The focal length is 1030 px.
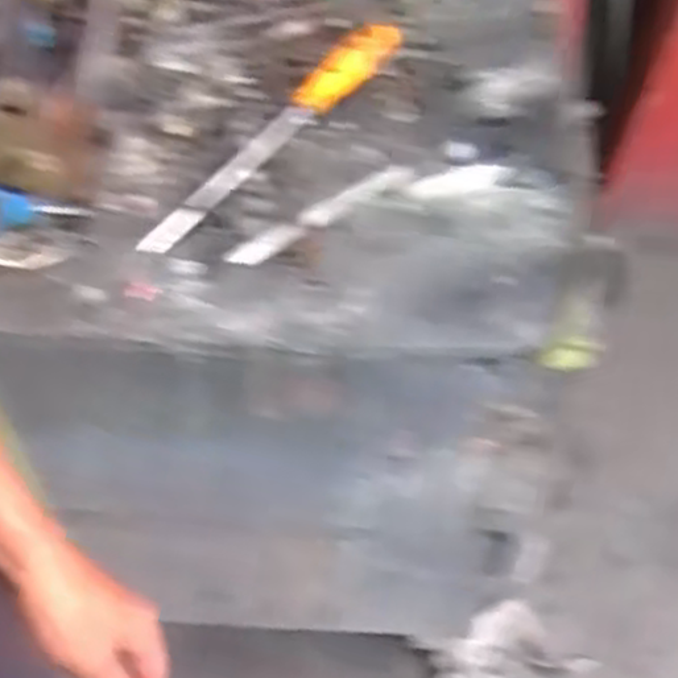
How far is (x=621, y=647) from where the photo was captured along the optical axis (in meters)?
1.429

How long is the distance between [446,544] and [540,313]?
1.112 feet

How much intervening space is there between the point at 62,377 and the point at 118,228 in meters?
0.124

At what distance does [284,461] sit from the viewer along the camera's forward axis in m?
0.890

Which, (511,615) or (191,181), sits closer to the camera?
(191,181)

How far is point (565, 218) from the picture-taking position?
2.650ft

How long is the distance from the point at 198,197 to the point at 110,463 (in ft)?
0.864

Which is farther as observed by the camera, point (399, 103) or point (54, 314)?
point (399, 103)

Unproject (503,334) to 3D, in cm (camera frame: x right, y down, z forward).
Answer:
(11.9, -0.3, 74.7)

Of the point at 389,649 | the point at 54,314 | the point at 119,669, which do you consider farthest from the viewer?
the point at 389,649

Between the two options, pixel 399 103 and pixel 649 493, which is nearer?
pixel 399 103

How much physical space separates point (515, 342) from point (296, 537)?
0.363 m

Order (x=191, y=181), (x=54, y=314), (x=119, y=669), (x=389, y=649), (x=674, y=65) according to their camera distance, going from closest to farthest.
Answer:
1. (x=119, y=669)
2. (x=54, y=314)
3. (x=191, y=181)
4. (x=389, y=649)
5. (x=674, y=65)

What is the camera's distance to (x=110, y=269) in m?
0.771

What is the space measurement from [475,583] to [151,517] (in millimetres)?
345

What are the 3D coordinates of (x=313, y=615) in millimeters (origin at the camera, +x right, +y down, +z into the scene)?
(-29, 307, 1146)

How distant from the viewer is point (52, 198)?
79.0cm

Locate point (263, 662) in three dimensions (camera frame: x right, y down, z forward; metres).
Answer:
(-0.104, 0.445, 1.412)

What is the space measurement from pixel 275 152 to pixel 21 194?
0.204 m

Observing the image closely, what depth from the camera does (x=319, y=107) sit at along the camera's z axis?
0.851 meters

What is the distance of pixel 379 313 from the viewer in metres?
0.761

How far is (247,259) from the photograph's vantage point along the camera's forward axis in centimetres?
78.3

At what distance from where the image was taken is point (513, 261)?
0.779m
